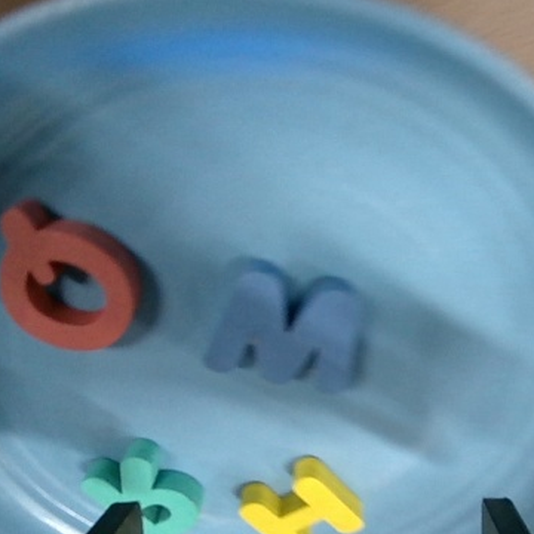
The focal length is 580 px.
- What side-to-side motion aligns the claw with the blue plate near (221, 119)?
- 1.8 cm to the left.
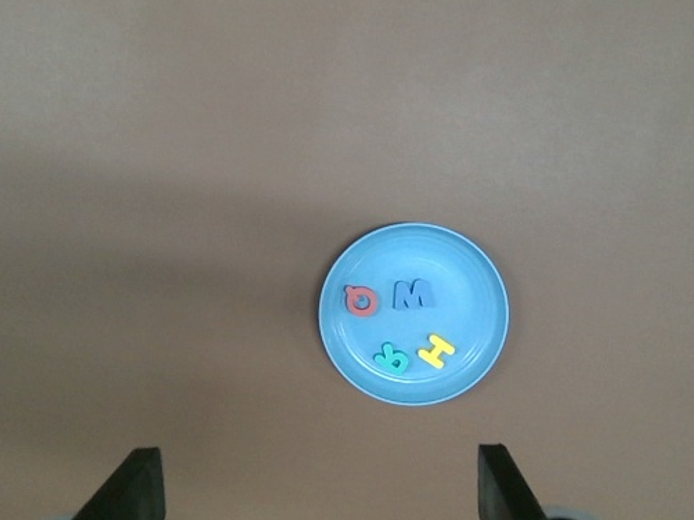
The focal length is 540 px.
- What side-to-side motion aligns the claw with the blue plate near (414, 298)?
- 7.5 cm to the right.
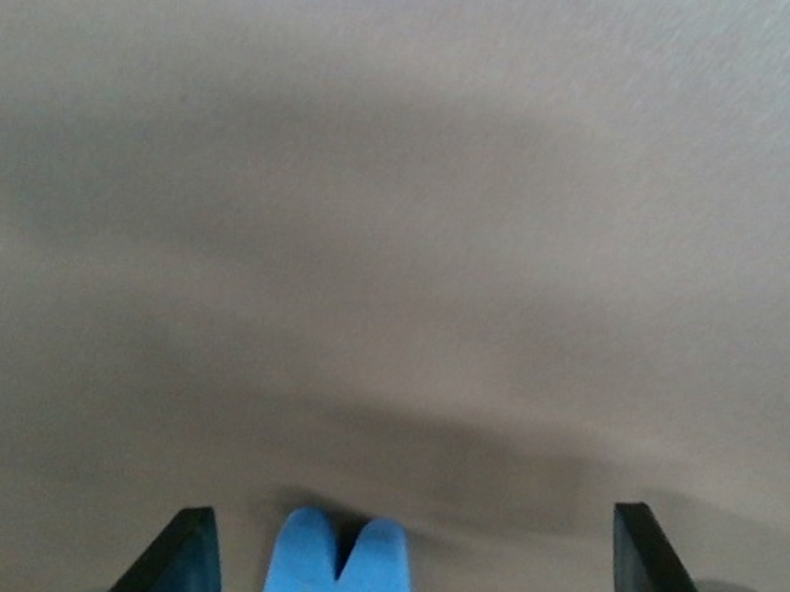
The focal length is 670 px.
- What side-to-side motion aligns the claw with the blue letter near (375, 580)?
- 1.0 cm to the left.
